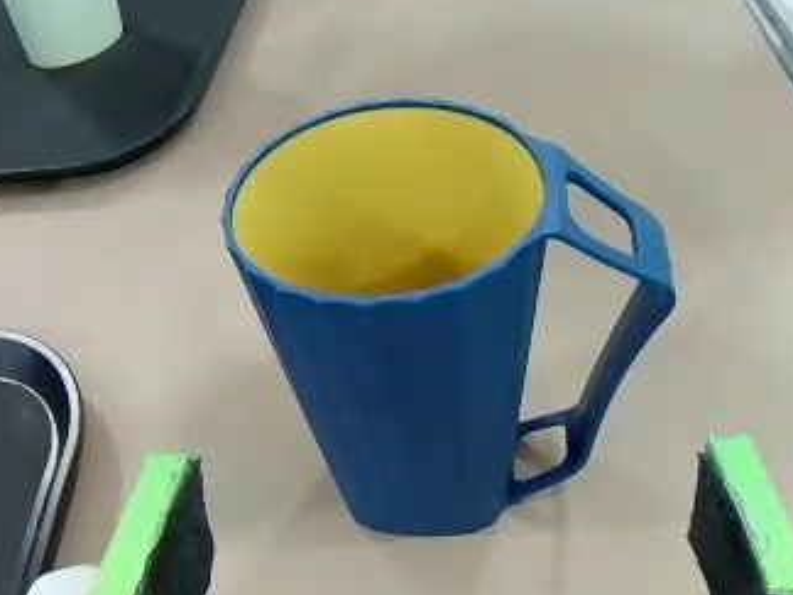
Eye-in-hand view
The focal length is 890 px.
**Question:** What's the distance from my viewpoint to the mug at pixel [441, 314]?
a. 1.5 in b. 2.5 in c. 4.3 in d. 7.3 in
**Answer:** d

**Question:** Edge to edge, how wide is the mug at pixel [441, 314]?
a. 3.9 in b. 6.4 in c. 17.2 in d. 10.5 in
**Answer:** a

